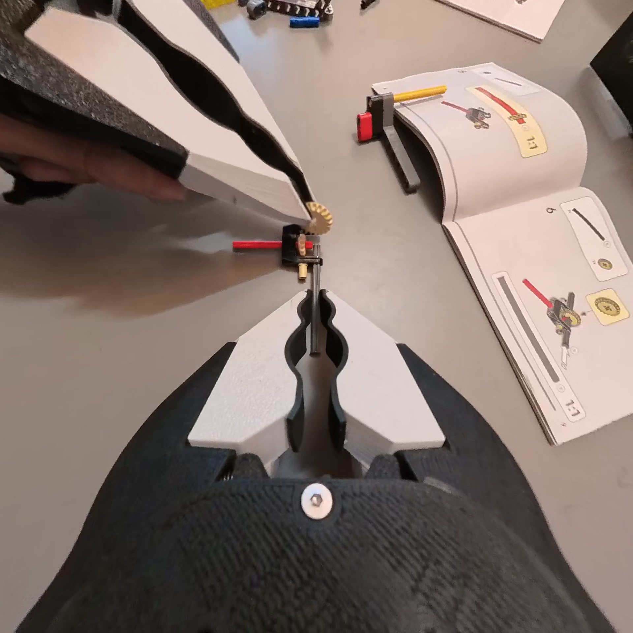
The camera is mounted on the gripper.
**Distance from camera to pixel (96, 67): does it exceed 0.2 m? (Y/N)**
N

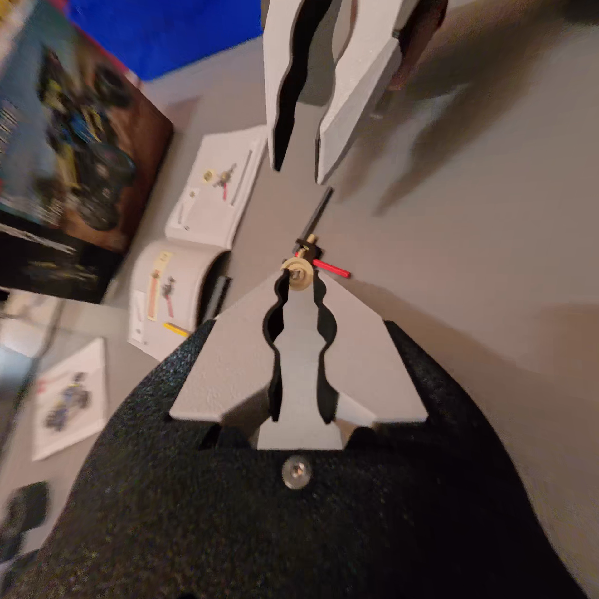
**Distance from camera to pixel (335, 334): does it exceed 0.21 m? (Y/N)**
N

